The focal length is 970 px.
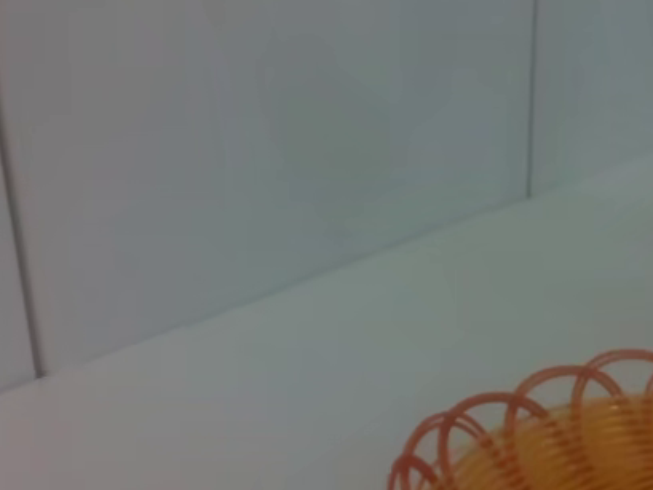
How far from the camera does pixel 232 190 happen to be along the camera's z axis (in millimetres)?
518

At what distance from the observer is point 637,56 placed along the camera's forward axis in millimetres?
749

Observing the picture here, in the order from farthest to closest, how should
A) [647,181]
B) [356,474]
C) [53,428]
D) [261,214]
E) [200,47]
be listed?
[647,181], [261,214], [200,47], [53,428], [356,474]

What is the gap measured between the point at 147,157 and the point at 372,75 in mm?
152

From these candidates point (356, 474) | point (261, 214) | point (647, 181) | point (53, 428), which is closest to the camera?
point (356, 474)

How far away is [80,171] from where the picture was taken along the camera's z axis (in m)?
0.46

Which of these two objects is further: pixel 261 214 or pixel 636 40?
pixel 636 40

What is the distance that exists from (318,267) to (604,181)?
0.900 ft

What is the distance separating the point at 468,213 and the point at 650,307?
17.2 centimetres

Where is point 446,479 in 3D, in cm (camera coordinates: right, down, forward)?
(3.9, 7.6, 31.3)

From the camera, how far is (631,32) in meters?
0.73

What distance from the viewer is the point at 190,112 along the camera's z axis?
0.49 metres

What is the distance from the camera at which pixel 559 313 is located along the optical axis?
0.52 meters

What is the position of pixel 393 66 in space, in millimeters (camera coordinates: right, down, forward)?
(40, -106, 572)

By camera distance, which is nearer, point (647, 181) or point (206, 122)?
point (206, 122)

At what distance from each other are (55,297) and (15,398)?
4.9cm

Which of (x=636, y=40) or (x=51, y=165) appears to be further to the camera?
(x=636, y=40)

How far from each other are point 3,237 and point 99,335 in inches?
2.94

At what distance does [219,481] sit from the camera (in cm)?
38.6

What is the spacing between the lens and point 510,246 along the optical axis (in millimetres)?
614

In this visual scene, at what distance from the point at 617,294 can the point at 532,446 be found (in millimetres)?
226

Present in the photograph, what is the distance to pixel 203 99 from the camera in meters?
0.49

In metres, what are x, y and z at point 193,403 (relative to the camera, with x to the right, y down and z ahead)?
(-0.060, 0.072, 0.446)
